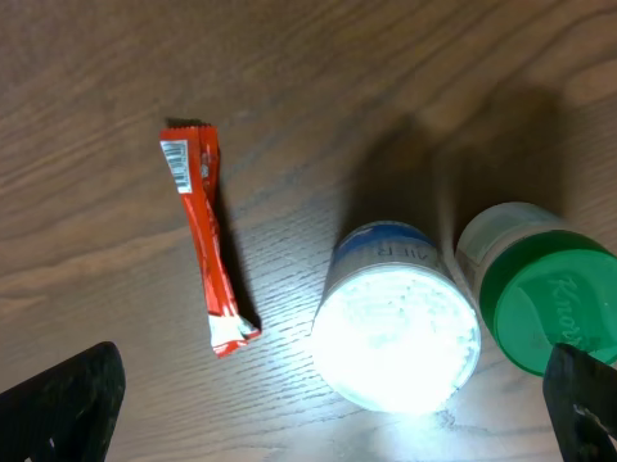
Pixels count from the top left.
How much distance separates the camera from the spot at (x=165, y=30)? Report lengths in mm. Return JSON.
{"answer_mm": 245}
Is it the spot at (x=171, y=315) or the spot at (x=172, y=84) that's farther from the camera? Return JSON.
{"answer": "spot at (x=171, y=315)"}
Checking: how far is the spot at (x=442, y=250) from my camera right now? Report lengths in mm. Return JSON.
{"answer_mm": 263}
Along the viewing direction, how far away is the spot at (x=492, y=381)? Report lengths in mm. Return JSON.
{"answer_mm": 288}
